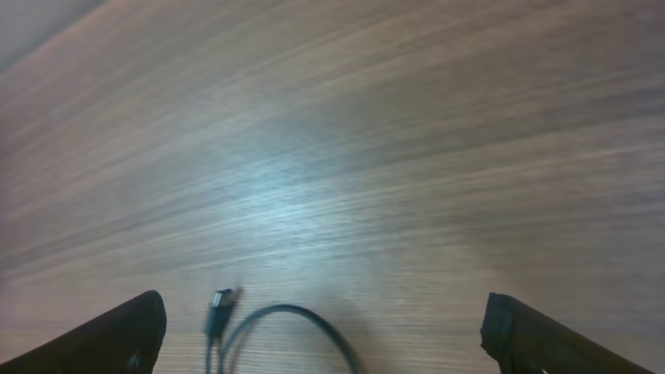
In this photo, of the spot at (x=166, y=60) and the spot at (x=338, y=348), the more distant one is the spot at (x=166, y=60).
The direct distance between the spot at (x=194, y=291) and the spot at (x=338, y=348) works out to 13 cm.
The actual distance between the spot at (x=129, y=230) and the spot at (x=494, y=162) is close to 31 cm.
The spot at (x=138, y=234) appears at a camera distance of 31 cm.
